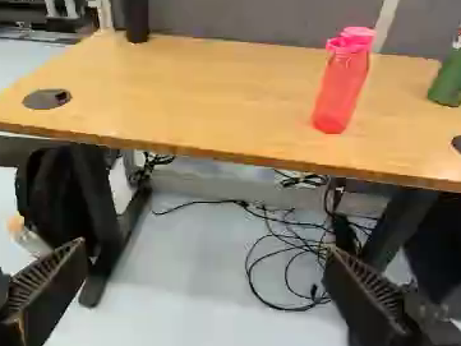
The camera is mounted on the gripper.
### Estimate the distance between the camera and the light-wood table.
66.1 centimetres

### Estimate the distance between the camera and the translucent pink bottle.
49.5 centimetres

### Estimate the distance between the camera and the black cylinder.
82.6 centimetres

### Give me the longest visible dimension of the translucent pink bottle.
17.1 centimetres

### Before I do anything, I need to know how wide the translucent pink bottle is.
6.6 centimetres

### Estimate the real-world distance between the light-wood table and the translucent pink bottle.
30.4 centimetres

